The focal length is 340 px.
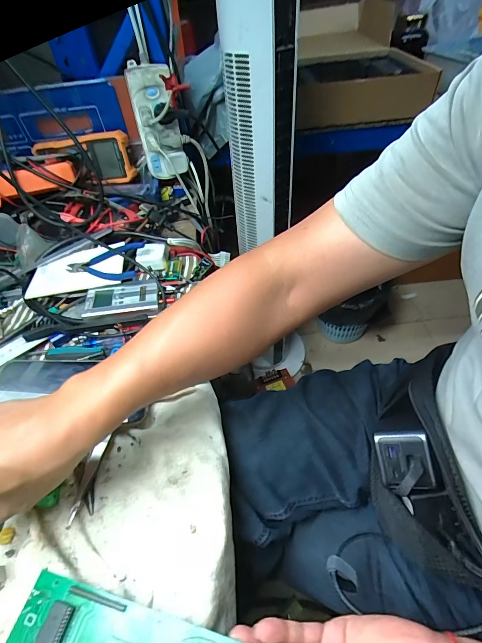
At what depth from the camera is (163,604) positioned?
28.4cm

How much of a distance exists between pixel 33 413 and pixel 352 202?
0.300 m

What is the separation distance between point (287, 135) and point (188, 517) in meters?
0.639

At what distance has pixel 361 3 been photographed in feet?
3.449

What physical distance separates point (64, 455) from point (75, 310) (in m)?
0.298

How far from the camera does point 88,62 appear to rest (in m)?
0.554

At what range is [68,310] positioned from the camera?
0.509 meters

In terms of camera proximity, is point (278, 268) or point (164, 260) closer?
point (278, 268)

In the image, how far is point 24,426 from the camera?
0.261m

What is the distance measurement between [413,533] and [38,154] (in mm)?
746

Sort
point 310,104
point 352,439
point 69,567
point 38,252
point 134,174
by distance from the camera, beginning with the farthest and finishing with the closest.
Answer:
point 310,104, point 134,174, point 38,252, point 352,439, point 69,567

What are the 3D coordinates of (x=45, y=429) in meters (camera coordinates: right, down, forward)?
(-0.148, 0.082, 0.258)

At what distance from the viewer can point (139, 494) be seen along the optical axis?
337 millimetres

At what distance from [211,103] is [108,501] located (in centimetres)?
73.3

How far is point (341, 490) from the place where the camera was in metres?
0.416

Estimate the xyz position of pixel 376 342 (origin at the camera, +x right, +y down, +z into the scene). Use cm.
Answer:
(50.5, 7.8, 127.8)

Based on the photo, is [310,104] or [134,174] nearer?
[134,174]

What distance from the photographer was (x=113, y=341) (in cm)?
45.7

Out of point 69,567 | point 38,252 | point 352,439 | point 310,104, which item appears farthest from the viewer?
point 310,104

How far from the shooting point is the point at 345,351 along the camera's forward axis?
4.194ft

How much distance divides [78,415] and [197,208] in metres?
0.515

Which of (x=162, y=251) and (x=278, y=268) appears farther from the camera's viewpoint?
(x=162, y=251)

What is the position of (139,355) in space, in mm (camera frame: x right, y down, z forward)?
(-85, 29, 287)
